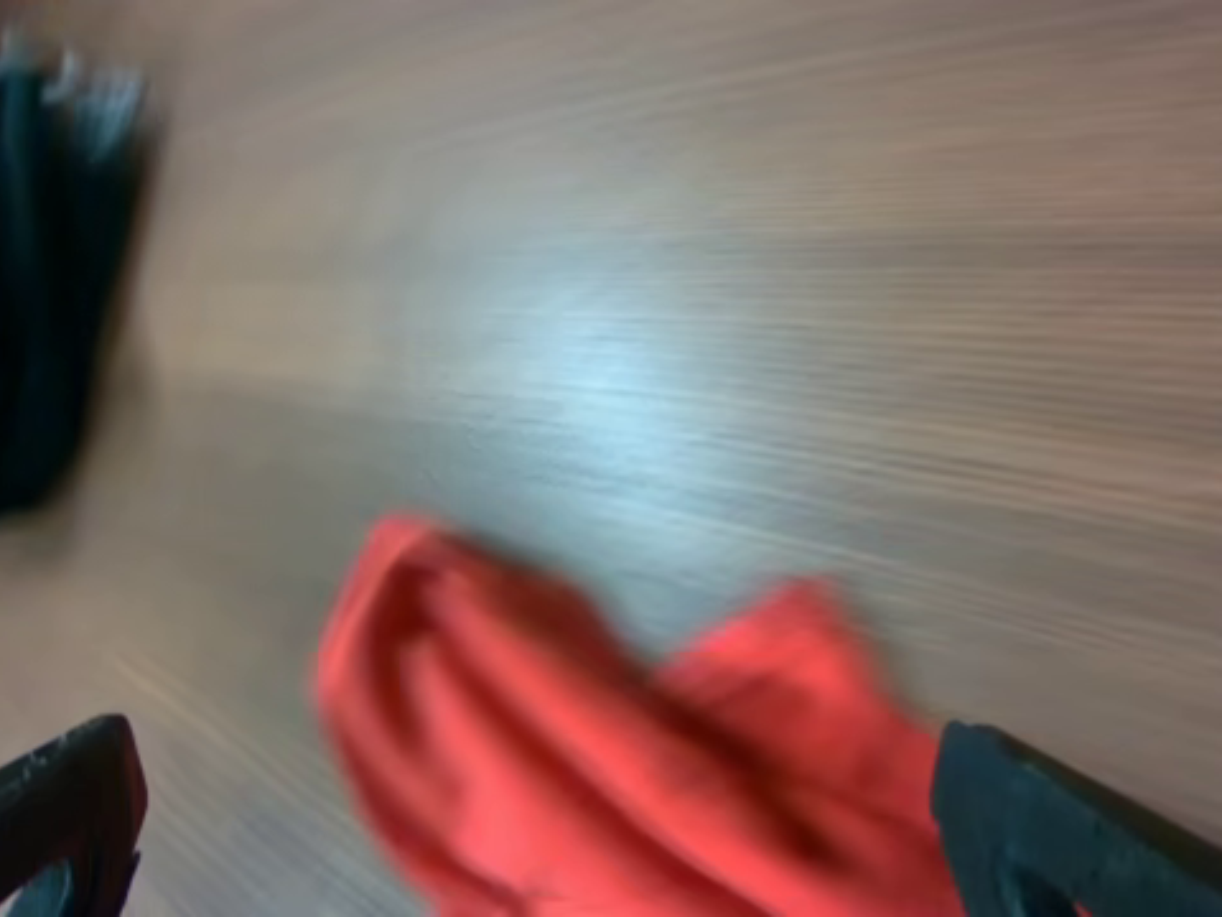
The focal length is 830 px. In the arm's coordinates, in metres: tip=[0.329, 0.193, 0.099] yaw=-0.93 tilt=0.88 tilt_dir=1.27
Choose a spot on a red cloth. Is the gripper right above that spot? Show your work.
Red cloth: at (581, 785)
Where the gripper would land: (843, 713)
Gap right in the picture ≈ -0.062 m
Gap up in the picture ≈ -0.018 m
Picture right, in the arm's axes = (cos(yaw), sin(yaw)) = (cos(-0.93), sin(-0.93)) = (0.598, -0.802)
Picture up, in the arm's axes = (-sin(yaw), cos(yaw)) = (0.802, 0.598)
Move = gap right * picture right + gap up * picture up = -0.062 * (0.598, -0.802) + (-0.018) * (0.802, 0.598) = (-0.052, 0.039) m
Target = tip + move = (0.329, 0.193) + (-0.052, 0.039) = (0.277, 0.232) m
Distance to move = sqrt((-0.052)^2 + 0.039^2) = 0.065 m
Lined up (within 0.02 m)? 0.065 >= 0.02, so no
